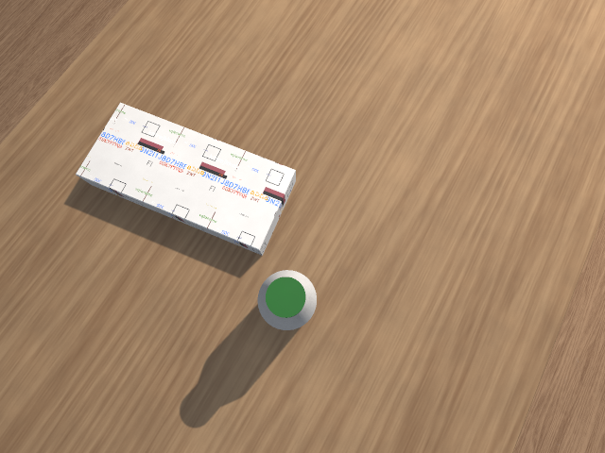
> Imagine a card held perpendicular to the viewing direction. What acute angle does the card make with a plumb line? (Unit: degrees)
Approximately 75 degrees
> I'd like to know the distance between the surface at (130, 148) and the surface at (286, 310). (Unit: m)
Approximately 0.259m
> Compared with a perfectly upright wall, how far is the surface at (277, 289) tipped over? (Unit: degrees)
Approximately 90 degrees
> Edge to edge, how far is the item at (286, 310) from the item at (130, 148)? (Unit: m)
Approximately 0.035m
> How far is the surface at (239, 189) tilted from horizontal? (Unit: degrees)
Approximately 0 degrees
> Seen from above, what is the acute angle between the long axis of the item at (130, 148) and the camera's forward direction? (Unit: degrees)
Approximately 69 degrees
